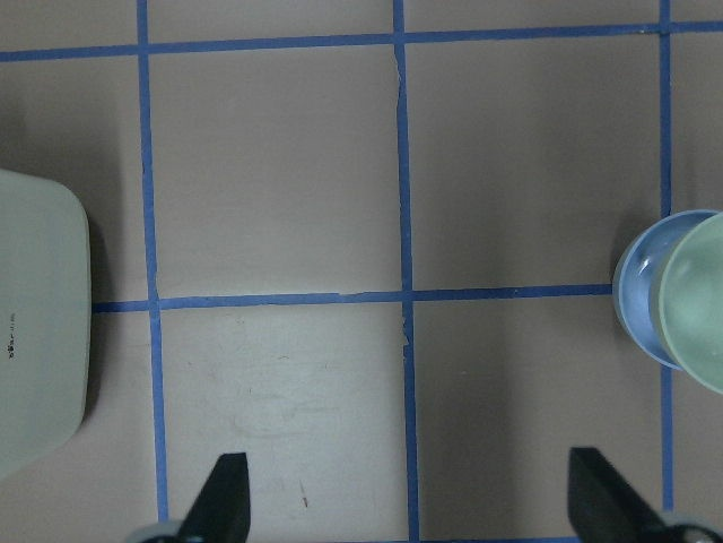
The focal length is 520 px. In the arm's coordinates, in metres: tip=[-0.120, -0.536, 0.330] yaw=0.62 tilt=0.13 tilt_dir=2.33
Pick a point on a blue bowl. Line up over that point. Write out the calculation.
Blue bowl: at (641, 259)
Spot straight below the gripper: (387, 341)
Offset right in the image ≈ 0.214 m
Offset up in the image ≈ 0.071 m
Image right, in the arm's axes = (cos(yaw), sin(yaw)) = (cos(0.62), sin(0.62)) = (0.814, 0.581)
Image up, in the arm's axes = (-sin(yaw), cos(yaw)) = (-0.581, 0.814)
Move = offset right × image right + offset up × image up = 0.214 × (0.814, 0.581) + 0.071 × (-0.581, 0.814) = (0.133, 0.182) m
New position = tip + move = (-0.120, -0.536) + (0.133, 0.182) = (0.013, -0.354) m
Length of the move = √(0.133² + 0.182²) = 0.225 m
Already lined up (within 0.02 m)? 0.225 ≥ 0.02, so no
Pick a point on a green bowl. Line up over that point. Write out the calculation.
Green bowl: at (686, 291)
Spot straight below the gripper: (387, 341)
Offset right in the image ≈ 0.270 m
Offset up in the image ≈ 0.042 m
Image right, in the arm's axes = (cos(yaw), sin(yaw)) = (cos(0.62), sin(0.62)) = (0.814, 0.581)
Image up, in the arm's axes = (-sin(yaw), cos(yaw)) = (-0.581, 0.814)
Move = offset right × image right + offset up × image up = 0.270 × (0.814, 0.581) + 0.042 × (-0.581, 0.814) = (0.195, 0.191) m
New position = tip + move = (-0.120, -0.536) + (0.195, 0.191) = (0.075, -0.345) m
Length of the move = √(0.195² + 0.191²) = 0.273 m
Already lined up (within 0.02 m)? 0.273 ≥ 0.02, so no
